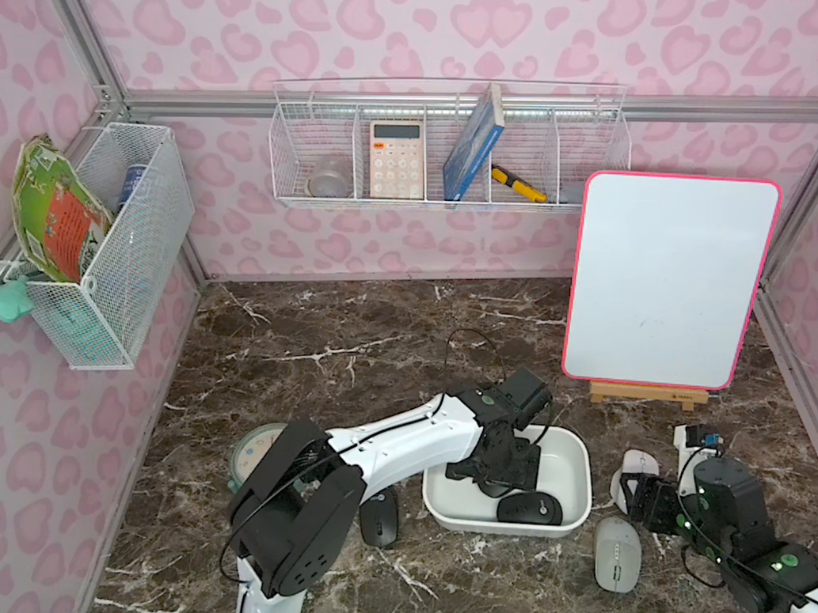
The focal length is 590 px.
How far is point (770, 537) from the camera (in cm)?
64.3
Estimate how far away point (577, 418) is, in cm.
101.7
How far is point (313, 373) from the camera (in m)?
1.08
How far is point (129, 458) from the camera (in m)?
1.03
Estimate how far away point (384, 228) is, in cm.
118.7
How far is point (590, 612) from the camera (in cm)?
82.1
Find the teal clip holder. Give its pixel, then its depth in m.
(15, 304), 0.638 m
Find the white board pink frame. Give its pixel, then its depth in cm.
(665, 277), 92.4 cm
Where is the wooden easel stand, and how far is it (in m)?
(599, 390), 1.015 m
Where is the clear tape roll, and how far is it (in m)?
(324, 184), 0.992 m
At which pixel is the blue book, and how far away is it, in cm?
(469, 157), 91.4 cm
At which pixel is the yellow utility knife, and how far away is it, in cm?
(501, 175), 100.2 cm
